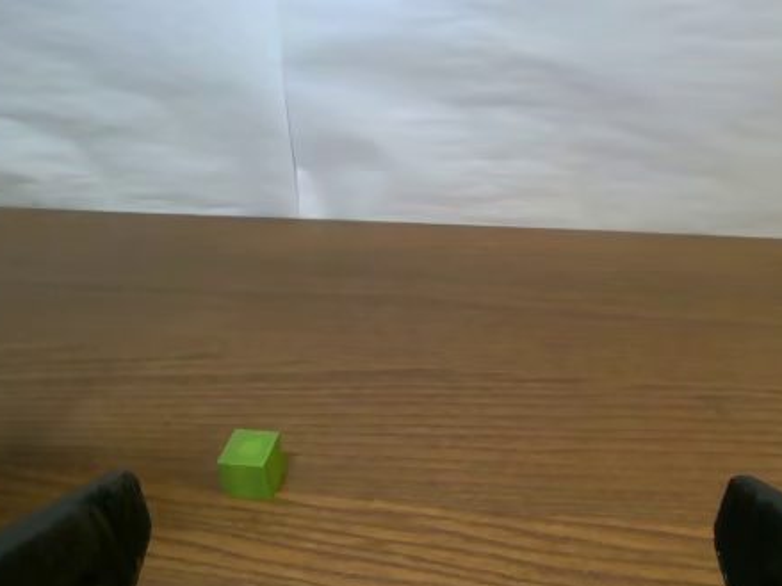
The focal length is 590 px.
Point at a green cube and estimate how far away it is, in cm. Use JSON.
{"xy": [250, 462], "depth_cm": 30.4}
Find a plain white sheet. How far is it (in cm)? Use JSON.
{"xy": [65, 104], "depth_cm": 62.8}
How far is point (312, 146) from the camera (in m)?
0.619
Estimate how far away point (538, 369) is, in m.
0.419
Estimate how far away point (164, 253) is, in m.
0.589
